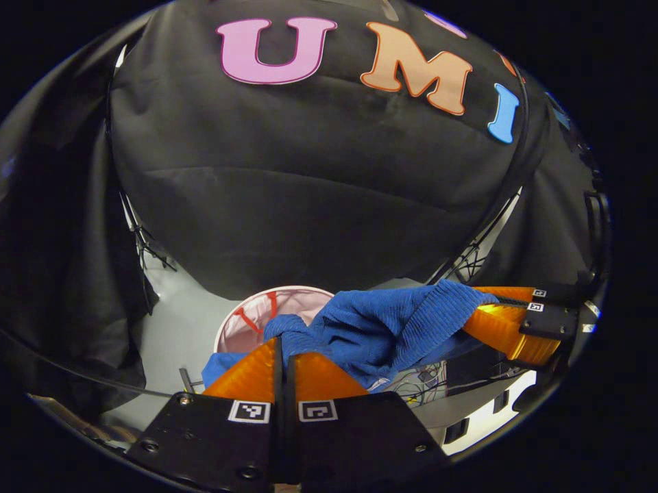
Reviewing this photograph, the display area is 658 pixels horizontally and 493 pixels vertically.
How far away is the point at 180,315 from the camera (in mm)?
495

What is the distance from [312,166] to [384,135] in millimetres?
191

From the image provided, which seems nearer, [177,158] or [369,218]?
[177,158]

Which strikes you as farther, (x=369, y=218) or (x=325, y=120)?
(x=369, y=218)

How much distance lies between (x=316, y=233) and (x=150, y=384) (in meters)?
0.645

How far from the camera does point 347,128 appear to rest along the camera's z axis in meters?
0.418

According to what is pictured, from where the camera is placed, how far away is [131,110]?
0.243 m

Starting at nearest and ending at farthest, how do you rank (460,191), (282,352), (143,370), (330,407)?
1. (330,407)
2. (282,352)
3. (143,370)
4. (460,191)

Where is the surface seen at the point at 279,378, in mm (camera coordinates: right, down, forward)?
(-21, 73, 87)

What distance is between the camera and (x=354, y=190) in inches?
20.27

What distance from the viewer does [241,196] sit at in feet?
1.541

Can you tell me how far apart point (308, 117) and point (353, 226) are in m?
0.328

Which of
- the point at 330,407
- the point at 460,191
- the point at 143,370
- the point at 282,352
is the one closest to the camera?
the point at 330,407

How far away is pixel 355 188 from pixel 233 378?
0.502 metres

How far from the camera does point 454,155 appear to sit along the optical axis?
1.621 ft

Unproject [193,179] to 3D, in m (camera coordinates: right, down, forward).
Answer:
(-0.304, -0.181, 0.415)

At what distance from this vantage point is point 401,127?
432 mm

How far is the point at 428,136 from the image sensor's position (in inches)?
17.89

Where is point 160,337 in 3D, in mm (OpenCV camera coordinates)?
(-448, 291, 423)

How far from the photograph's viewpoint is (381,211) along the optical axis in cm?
56.3

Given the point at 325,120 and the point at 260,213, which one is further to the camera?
the point at 260,213

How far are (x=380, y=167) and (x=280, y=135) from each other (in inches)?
9.61

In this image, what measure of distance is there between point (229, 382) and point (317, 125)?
48.9cm
